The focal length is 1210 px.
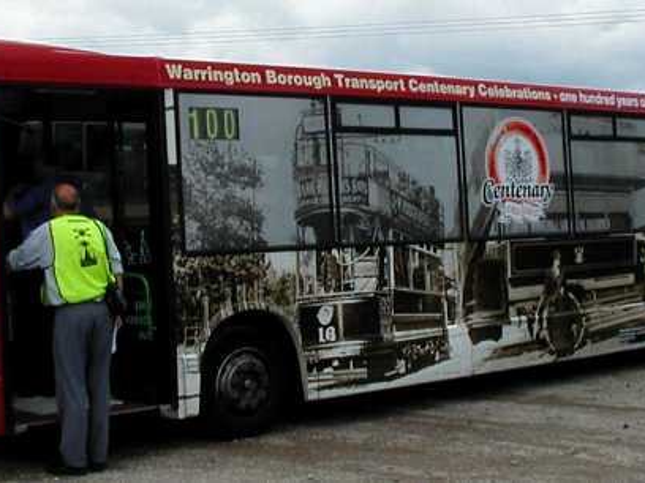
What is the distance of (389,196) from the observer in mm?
9865

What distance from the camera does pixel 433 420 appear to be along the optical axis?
979 cm

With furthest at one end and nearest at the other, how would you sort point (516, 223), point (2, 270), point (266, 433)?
point (516, 223), point (266, 433), point (2, 270)

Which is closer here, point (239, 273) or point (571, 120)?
point (239, 273)

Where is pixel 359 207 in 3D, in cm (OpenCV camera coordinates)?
(30, -27, 962)

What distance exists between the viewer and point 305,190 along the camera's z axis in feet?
30.3

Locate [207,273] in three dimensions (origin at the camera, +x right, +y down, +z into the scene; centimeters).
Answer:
(-81, 23, 853)

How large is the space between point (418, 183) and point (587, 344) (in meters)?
2.78

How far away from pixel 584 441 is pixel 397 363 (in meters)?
1.69

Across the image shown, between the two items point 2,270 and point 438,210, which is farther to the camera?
point 438,210

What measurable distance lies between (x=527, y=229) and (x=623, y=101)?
6.89 feet

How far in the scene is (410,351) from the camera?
9851mm

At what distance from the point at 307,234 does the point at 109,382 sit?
1.90 m

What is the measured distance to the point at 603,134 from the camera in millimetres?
12020

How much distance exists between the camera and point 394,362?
383 inches

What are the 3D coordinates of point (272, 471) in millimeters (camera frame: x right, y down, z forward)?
(-321, 1482, 7782)

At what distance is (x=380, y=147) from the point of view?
32.3 ft

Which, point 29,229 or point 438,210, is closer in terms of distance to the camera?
point 29,229

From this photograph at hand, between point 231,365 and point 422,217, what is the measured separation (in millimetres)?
2288

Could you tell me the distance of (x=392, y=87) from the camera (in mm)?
9944

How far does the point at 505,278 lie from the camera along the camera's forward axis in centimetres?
1078

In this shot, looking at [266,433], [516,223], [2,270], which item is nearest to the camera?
[2,270]

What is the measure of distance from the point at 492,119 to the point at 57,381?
4919mm
